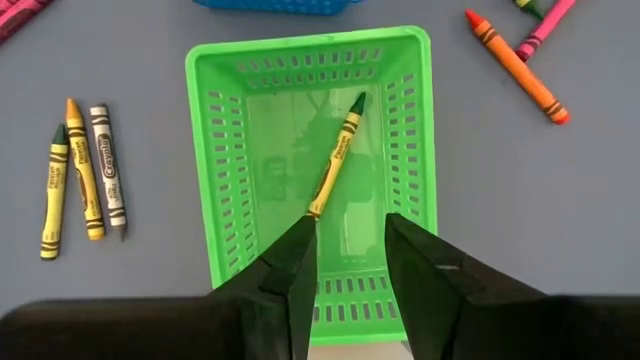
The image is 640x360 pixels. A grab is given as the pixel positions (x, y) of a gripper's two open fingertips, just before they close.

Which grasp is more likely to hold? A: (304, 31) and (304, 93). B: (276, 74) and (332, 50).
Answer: A

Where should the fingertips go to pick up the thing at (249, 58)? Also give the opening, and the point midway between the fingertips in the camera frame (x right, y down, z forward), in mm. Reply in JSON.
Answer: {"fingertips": [[378, 151], [437, 146]], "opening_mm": 33, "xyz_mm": [49, -17, 180]}

